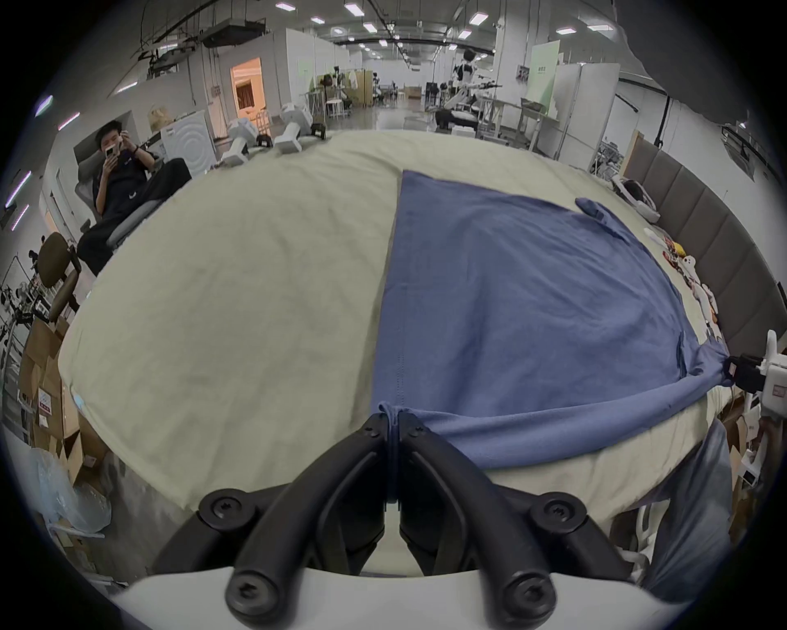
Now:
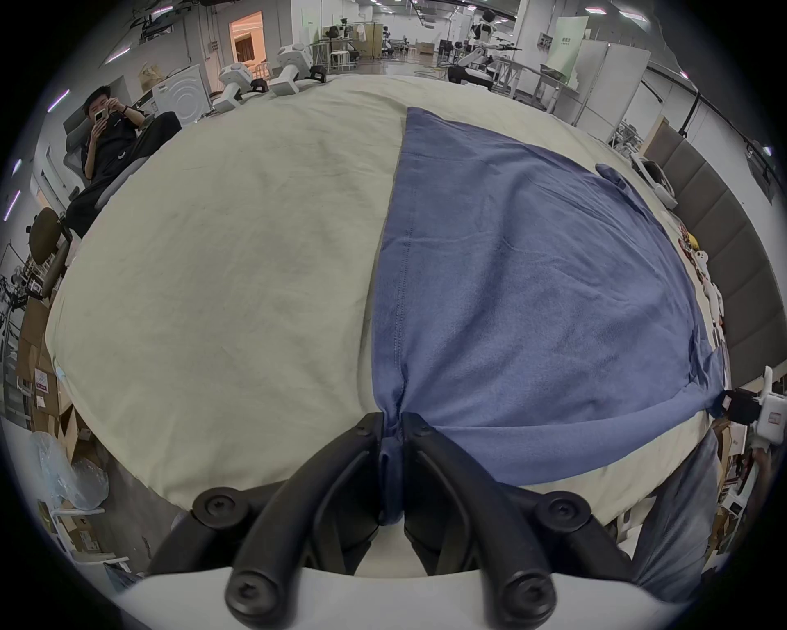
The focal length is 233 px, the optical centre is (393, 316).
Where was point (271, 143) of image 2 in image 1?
[284, 208]
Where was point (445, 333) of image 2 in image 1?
[442, 374]
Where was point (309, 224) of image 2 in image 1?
[328, 289]
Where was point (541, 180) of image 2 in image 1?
[522, 230]
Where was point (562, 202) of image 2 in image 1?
[541, 247]
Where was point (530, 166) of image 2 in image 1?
[512, 218]
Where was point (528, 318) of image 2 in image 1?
[509, 356]
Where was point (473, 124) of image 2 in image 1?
[460, 180]
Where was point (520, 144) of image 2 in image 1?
[503, 196]
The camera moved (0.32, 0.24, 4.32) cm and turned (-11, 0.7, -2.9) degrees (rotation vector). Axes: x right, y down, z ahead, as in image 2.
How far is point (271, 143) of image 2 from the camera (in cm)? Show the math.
Match in image 1: (284, 208)
Lens distortion: too large to triangulate
Depth: about 24.0 cm
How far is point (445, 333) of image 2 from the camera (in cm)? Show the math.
Match in image 1: (442, 374)
Lens distortion: small
Without the rotation = (442, 374) rotated by (11, -0.7, 2.9) degrees = (436, 330)
Parallax in x = 436 - 445 = -9 px, too small to triangulate
Depth: about 13.4 cm
